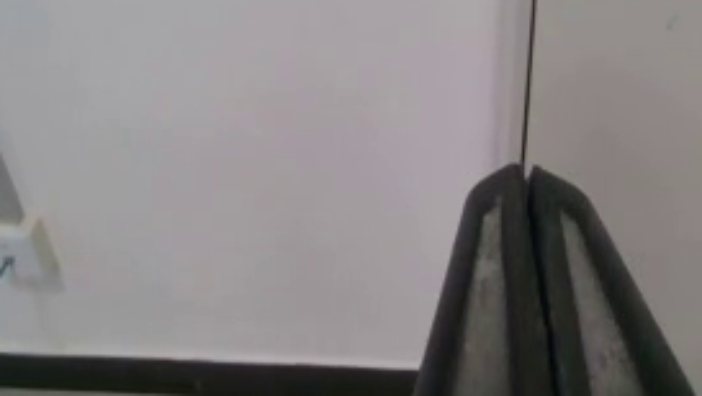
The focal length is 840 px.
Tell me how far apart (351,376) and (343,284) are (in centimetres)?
15.6

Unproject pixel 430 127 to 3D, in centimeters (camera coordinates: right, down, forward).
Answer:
(8.2, -7.1, 86.0)

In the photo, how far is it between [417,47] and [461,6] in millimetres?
59

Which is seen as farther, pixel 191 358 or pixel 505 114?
pixel 191 358

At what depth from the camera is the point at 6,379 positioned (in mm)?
1185

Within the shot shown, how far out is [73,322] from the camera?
1.115 meters

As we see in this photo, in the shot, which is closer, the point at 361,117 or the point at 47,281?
the point at 361,117

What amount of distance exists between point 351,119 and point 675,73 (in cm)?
42.3

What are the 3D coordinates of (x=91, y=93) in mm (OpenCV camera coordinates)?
(-255, -103, 891)

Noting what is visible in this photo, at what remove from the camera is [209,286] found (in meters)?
1.045

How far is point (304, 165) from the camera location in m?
0.913

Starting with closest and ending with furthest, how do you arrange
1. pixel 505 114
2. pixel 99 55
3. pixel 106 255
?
pixel 505 114 → pixel 99 55 → pixel 106 255

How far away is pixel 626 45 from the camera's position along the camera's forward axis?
0.480 metres

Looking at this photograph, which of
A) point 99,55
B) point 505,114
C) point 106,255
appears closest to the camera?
point 505,114

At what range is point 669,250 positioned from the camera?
57.5cm

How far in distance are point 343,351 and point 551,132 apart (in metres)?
0.629

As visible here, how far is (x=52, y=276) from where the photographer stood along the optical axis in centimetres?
106.6

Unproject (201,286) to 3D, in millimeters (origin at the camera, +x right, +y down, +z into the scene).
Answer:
(-175, 107, 1046)

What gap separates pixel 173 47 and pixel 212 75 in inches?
1.73

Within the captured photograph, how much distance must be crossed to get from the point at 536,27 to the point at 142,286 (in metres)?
0.709

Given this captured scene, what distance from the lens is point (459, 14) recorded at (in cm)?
77.9

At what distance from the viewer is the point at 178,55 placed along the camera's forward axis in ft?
2.785
